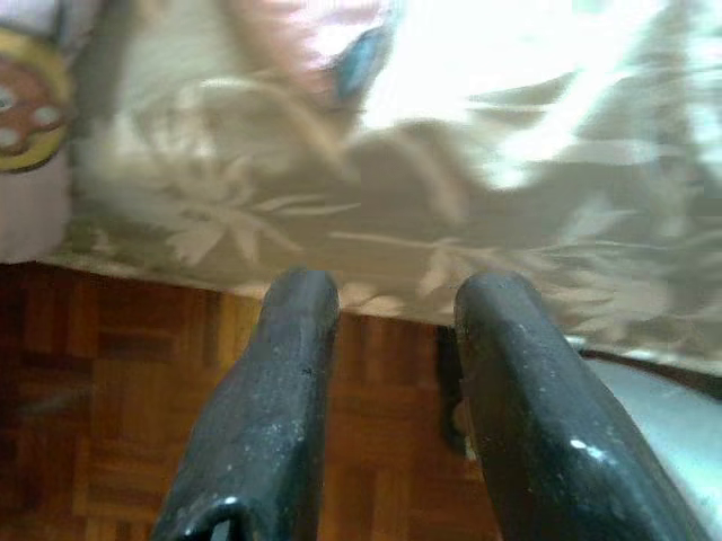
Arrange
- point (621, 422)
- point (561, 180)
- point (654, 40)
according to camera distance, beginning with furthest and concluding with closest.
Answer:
point (561, 180) > point (654, 40) > point (621, 422)

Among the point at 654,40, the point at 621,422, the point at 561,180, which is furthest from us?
the point at 561,180

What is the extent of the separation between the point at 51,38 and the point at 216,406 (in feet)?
0.635

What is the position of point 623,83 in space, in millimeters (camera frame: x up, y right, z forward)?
(73, 100, 178)

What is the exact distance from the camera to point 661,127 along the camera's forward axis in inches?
7.68

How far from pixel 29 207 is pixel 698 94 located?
0.314 metres

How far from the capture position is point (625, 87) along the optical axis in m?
0.179

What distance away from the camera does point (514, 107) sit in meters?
0.183

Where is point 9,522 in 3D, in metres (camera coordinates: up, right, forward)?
(-0.475, -0.671, 0.859)

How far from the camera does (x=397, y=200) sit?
23.2 centimetres

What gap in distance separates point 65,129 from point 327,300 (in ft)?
0.594

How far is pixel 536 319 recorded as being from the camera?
7.4cm

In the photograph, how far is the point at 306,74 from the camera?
0.181 m

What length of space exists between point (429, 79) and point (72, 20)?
14.3 centimetres

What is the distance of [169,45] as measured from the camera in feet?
0.603

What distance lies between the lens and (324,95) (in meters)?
0.185

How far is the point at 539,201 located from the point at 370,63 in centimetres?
10.6

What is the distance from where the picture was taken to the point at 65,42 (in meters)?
0.182

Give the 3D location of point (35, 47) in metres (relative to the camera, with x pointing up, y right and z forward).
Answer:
(0.088, -0.131, 0.179)

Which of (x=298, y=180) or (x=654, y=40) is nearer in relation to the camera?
(x=654, y=40)

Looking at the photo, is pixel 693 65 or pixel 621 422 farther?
pixel 693 65

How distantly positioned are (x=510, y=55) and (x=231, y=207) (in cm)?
15.3

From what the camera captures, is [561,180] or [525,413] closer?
[525,413]
